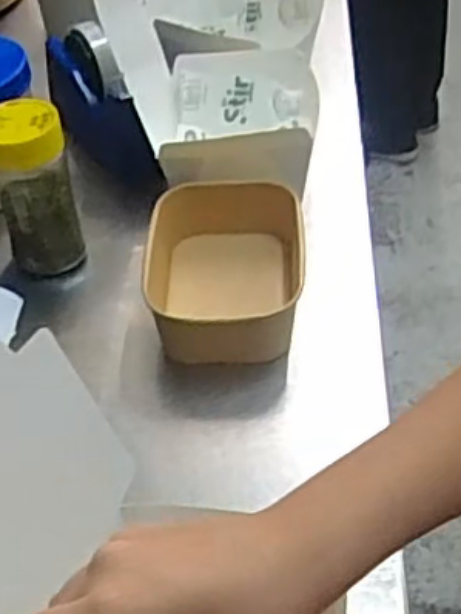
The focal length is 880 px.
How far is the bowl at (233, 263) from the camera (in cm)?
69.1
